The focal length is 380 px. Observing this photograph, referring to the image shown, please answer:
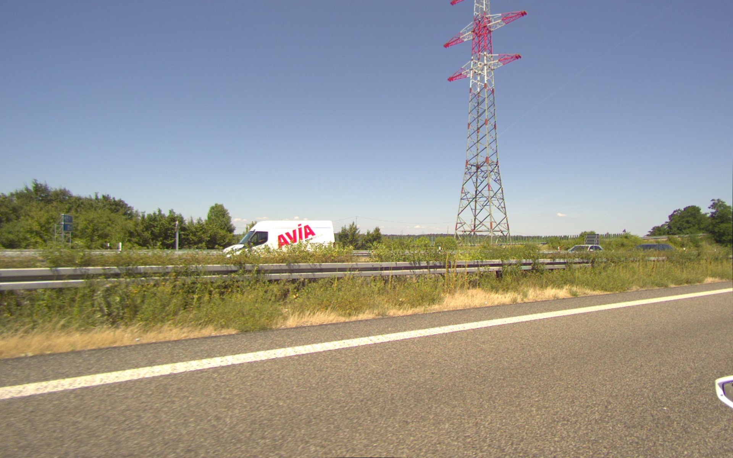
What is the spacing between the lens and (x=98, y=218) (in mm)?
39932

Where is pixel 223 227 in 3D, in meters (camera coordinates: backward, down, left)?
(-43.96, -0.45, 17.06)

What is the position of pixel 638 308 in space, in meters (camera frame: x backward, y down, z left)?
(-7.64, 1.50, -5.46)

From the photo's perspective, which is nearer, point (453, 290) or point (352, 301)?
point (352, 301)

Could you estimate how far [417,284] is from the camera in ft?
27.4

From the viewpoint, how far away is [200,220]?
136 feet

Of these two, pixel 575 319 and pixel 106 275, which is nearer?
pixel 106 275

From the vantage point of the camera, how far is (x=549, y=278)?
35.9 feet

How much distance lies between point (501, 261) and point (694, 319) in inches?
180

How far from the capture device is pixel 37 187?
41754mm

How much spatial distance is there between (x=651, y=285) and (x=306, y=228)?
15076 mm

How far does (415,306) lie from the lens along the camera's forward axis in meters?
7.27

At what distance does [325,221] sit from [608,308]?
50.6 feet

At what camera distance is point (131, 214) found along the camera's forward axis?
3926cm

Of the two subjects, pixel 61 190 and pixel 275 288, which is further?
pixel 61 190

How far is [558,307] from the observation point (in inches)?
298

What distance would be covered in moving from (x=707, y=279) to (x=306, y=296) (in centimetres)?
1457

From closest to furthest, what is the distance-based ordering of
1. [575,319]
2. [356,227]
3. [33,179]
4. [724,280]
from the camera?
1. [575,319]
2. [724,280]
3. [356,227]
4. [33,179]

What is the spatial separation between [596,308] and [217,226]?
1628 inches

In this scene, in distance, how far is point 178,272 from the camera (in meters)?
6.62

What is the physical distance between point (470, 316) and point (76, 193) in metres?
51.8

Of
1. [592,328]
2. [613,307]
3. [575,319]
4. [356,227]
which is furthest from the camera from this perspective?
[356,227]

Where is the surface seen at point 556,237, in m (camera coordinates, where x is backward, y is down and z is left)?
(-69.54, 1.01, -34.54)
